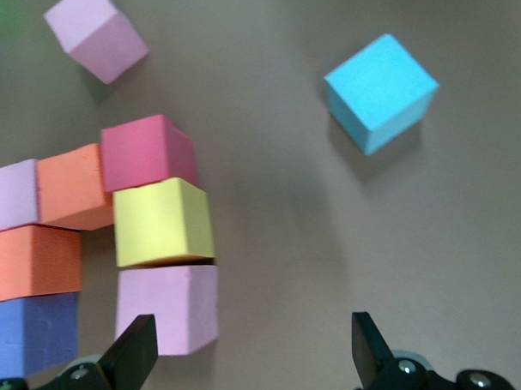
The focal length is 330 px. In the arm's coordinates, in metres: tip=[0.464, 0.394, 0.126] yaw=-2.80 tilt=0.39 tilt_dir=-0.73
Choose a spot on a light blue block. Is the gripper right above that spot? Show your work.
Light blue block: at (380, 89)
Going straight down, the gripper lands at: (292, 298)
Gap right in the picture ≈ 0.081 m
Gap up in the picture ≈ 0.155 m
Picture right, in the arm's axes = (cos(yaw), sin(yaw)) = (cos(-2.80), sin(-2.80)) = (-0.942, -0.335)
Picture up, in the arm's axes = (-sin(yaw), cos(yaw)) = (0.335, -0.942)
Move = gap right * picture right + gap up * picture up = 0.081 * (-0.942, -0.335) + 0.155 * (0.335, -0.942) = (-0.024, -0.173) m
Goal = tip + move = (0.464, 0.394) + (-0.024, -0.173) = (0.440, 0.221) m
Length of the move = sqrt((-0.024)^2 + (-0.173)^2) = 0.175 m
Lined up (within 0.02 m)? 0.175 >= 0.02, so no
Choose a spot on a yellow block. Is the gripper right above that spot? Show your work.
Yellow block: at (163, 226)
Going straight down, the gripper lands at: (292, 298)
Gap right in the picture ≈ -0.092 m
Gap up in the picture ≈ 0.058 m
Picture right, in the arm's axes = (cos(yaw), sin(yaw)) = (cos(-2.80), sin(-2.80)) = (-0.942, -0.335)
Picture up, in the arm's axes = (-sin(yaw), cos(yaw)) = (0.335, -0.942)
Move = gap right * picture right + gap up * picture up = -0.092 * (-0.942, -0.335) + 0.058 * (0.335, -0.942) = (0.106, -0.024) m
Goal = tip + move = (0.464, 0.394) + (0.106, -0.024) = (0.570, 0.370) m
Length of the move = sqrt(0.106^2 + (-0.024)^2) = 0.109 m
Lined up (within 0.02 m)? 0.109 >= 0.02, so no
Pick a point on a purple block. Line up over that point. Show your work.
Purple block: at (18, 177)
Going straight down, the gripper lands at: (292, 298)
Gap right in the picture ≈ -0.237 m
Gap up in the picture ≈ 0.110 m
Picture right, in the arm's axes = (cos(yaw), sin(yaw)) = (cos(-2.80), sin(-2.80)) = (-0.942, -0.335)
Picture up, in the arm's axes = (-sin(yaw), cos(yaw)) = (0.335, -0.942)
Move = gap right * picture right + gap up * picture up = -0.237 * (-0.942, -0.335) + 0.110 * (0.335, -0.942) = (0.260, -0.024) m
Goal = tip + move = (0.464, 0.394) + (0.260, -0.024) = (0.724, 0.370) m
Length of the move = sqrt(0.260^2 + (-0.024)^2) = 0.261 m
Lined up to begin with (within 0.02 m)? 0.261 >= 0.02, so no
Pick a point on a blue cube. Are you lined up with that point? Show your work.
Blue cube: at (37, 324)
Going straight down, the gripper lands at: (292, 298)
Gap right in the picture ≈ -0.217 m
Gap up in the picture ≈ -0.018 m
Picture right, in the arm's axes = (cos(yaw), sin(yaw)) = (cos(-2.80), sin(-2.80)) = (-0.942, -0.335)
Picture up, in the arm's axes = (-sin(yaw), cos(yaw)) = (0.335, -0.942)
Move = gap right * picture right + gap up * picture up = -0.217 * (-0.942, -0.335) + (-0.018) * (0.335, -0.942) = (0.198, 0.090) m
Goal = tip + move = (0.464, 0.394) + (0.198, 0.090) = (0.662, 0.484) m
Length of the move = sqrt(0.198^2 + 0.090^2) = 0.217 m
Lined up (within 0.02 m)? 0.217 >= 0.02, so no
